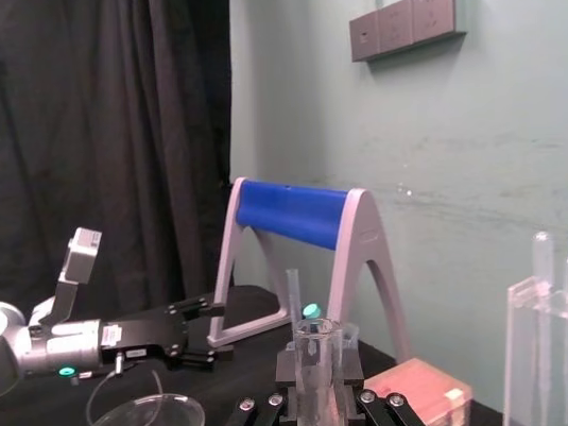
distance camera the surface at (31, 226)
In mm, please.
1195 millimeters
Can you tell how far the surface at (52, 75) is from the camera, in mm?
1162 millimeters
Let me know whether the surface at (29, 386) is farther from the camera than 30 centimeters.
yes
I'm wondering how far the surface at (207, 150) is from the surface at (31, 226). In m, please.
0.577 meters
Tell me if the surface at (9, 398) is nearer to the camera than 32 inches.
yes
